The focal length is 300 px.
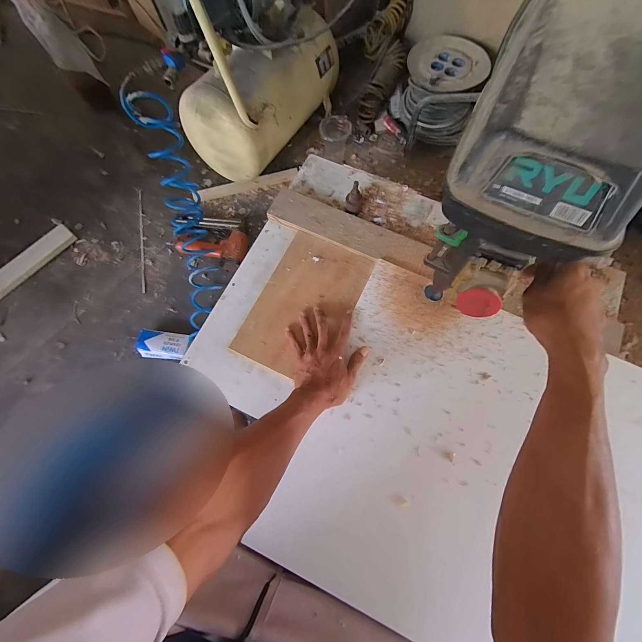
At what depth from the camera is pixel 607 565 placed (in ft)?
0.690

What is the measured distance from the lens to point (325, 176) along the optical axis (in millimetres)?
676

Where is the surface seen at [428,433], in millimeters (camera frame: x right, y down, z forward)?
(173, 183, 473)

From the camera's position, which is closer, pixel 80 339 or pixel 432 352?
pixel 432 352

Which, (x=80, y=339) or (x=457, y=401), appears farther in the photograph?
(x=80, y=339)

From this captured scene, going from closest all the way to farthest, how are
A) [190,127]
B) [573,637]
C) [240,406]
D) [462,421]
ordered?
[573,637]
[462,421]
[240,406]
[190,127]

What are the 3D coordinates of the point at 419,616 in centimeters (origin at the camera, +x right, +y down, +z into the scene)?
(13.5, 40.3, 39.0)

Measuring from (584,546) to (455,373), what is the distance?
0.303 metres

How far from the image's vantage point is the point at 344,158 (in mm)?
961

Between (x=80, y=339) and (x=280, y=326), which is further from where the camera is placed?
(x=80, y=339)

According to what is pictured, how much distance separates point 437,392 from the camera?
19.48 inches

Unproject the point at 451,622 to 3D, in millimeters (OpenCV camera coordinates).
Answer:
(175, 405, 382)

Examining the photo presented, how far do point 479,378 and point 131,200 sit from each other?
1.038 metres

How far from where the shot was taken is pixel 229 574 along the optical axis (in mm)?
414

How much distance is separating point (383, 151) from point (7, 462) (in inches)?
53.57

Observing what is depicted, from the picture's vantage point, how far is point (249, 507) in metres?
0.277

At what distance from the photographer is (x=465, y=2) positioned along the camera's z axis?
0.881 m

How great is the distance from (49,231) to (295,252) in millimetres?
770

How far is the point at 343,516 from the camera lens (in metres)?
0.444

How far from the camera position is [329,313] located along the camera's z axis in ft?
1.863

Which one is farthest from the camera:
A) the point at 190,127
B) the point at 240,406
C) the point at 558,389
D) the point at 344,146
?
the point at 344,146

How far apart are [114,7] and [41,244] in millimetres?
882
